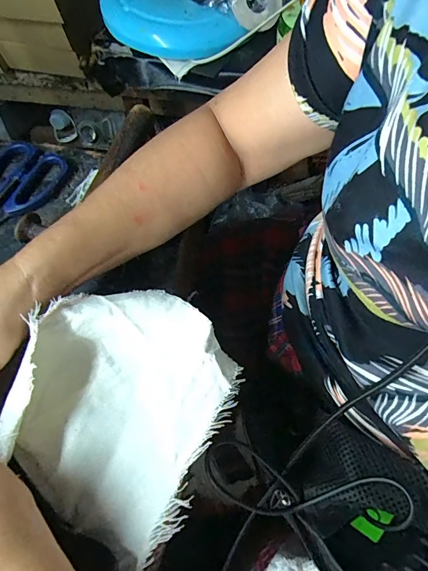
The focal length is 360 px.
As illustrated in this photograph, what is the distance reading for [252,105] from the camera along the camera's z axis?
26.8 centimetres

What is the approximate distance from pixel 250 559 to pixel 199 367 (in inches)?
9.82

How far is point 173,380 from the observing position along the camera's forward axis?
0.253 meters

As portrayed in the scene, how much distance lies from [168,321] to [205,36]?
527 millimetres

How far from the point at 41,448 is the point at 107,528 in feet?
0.227

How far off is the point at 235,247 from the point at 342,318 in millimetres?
293

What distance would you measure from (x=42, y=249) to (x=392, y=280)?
23.3 cm

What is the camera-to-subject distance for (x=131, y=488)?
0.232m

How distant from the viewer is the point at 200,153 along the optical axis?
288mm

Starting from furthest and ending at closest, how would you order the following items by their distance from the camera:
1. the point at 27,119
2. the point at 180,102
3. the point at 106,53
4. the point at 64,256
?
the point at 27,119 → the point at 180,102 → the point at 106,53 → the point at 64,256

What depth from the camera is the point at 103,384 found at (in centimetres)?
26.0

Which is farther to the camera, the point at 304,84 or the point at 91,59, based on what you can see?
the point at 91,59

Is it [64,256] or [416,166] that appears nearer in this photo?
[416,166]

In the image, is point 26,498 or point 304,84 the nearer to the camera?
point 26,498

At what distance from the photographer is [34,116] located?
3.514ft

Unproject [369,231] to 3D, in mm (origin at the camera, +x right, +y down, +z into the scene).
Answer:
(101, -35, 228)

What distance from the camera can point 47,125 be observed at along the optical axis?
1126 mm

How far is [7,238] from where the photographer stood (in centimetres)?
35.8

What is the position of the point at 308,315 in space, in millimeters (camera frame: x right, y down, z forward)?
(92, 28, 351)

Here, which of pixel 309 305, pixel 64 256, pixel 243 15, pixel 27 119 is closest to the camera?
pixel 64 256

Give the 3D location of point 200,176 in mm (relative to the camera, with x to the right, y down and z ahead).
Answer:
(-11, -92, 294)

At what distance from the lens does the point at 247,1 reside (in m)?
0.526

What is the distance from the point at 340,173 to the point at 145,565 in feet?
0.862
